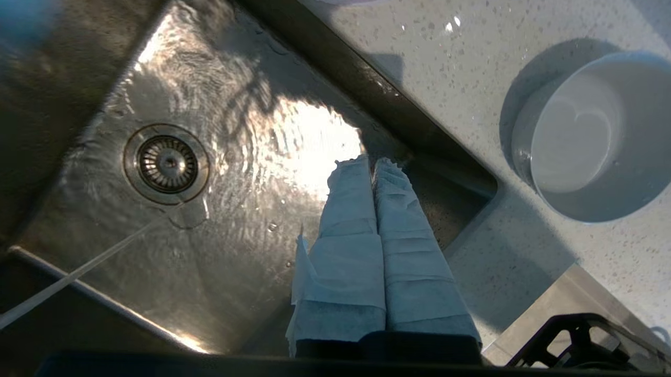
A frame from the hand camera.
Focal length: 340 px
Input: 40 inches: is the sink at x=220, y=105 farther than that from the camera? True or false?
Output: False.
Input: Give an estimate of the distance between the sink at x=220, y=105 and the speckled counter at x=461, y=63. Report lengths in inches. Digits only.
Output: 13.3
Input: Is the gap between the camera and the grey-white bowl at x=576, y=141 smaller than 6 inches? True or false?
Output: False.
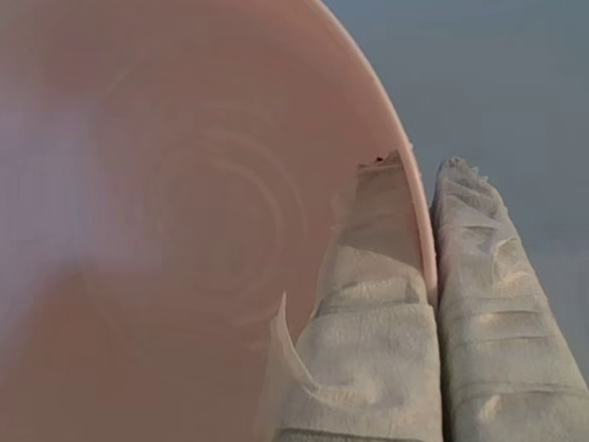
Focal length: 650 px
Input: 3.3 inches: is the pale pink bowl at x=94, y=205 farther than that from the camera? True or false?
Output: True.
Input: Give an estimate of the distance between the pale pink bowl at x=94, y=205 and the point at x=132, y=303. Report lengths in inches. Digits only.
Output: 1.2
Input: Is the gap between the camera and the point at x=27, y=227 smaller than 5 inches? True or false?
Output: False.
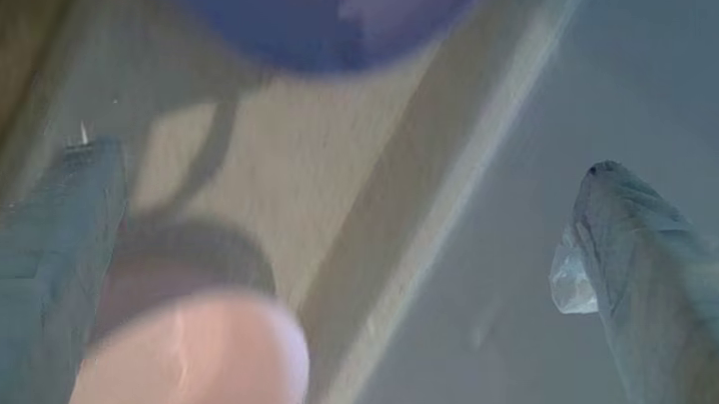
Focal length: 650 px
Input: 6 inches: is the point at x=159, y=363 farther than that from the camera? True or false?
Output: True.
Input: Give an estimate of the distance between the point at x=345, y=41 and the point at x=416, y=31. Report lengths in inches. Digits only.
Output: 1.5
Input: Is the gap between the camera and the point at x=181, y=249 smaller than 14 inches? True or false?
Output: True.
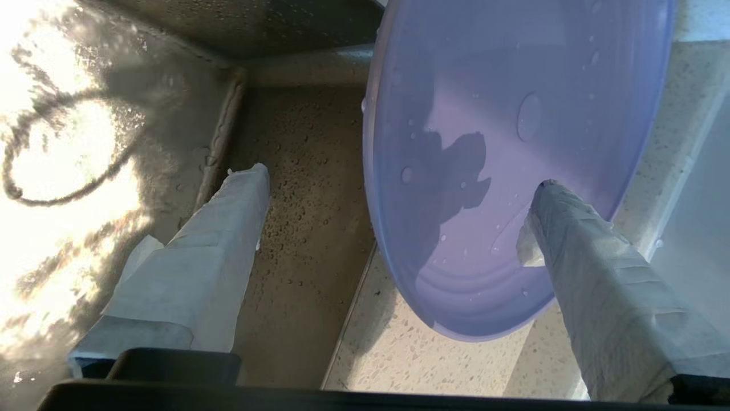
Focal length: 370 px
Input: 4 inches: is the point at x=493, y=164 farther than that from the camera? True or false?
Output: True.
Input: Give an estimate of the distance between the point at x=149, y=89 and the point at x=657, y=64. Report lengths in inches. Digits only.
Output: 13.4
Input: Is the gap between the camera and the point at x=149, y=89 smaller than 8 inches? True or false?
Output: False.
